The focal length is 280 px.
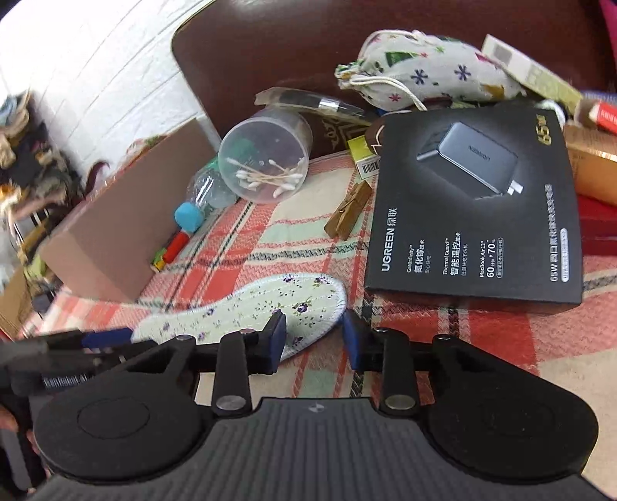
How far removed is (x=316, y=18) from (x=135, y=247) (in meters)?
0.333

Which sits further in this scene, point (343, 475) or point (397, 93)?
point (397, 93)

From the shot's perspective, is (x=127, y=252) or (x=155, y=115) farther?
(x=155, y=115)

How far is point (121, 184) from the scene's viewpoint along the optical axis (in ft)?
0.920

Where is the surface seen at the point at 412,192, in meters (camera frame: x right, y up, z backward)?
(0.045, 0.027, -0.128)

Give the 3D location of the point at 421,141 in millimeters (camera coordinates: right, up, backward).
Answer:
(53, 54, -131)

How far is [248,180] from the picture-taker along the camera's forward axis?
318 mm

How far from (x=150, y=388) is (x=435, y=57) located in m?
0.234

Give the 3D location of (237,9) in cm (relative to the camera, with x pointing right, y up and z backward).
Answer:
(-9.4, 28.5, -24.3)

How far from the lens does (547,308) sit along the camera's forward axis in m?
0.093

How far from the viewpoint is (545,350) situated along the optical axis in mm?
97

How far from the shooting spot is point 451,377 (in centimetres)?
6.2

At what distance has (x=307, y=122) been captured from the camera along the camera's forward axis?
1.019 ft

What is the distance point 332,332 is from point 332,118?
9.89 inches

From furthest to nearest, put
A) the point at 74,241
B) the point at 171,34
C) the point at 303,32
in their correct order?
the point at 171,34 > the point at 303,32 > the point at 74,241

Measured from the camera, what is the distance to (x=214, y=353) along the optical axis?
0.280ft

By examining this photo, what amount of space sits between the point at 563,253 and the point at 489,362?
5.7 centimetres

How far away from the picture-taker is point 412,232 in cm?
12.4

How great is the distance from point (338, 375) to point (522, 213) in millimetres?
119

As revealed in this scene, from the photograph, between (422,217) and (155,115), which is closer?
(422,217)

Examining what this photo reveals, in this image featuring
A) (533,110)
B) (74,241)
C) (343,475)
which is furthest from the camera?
(74,241)

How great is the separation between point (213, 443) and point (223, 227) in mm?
294

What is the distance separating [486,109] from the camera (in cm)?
11.2
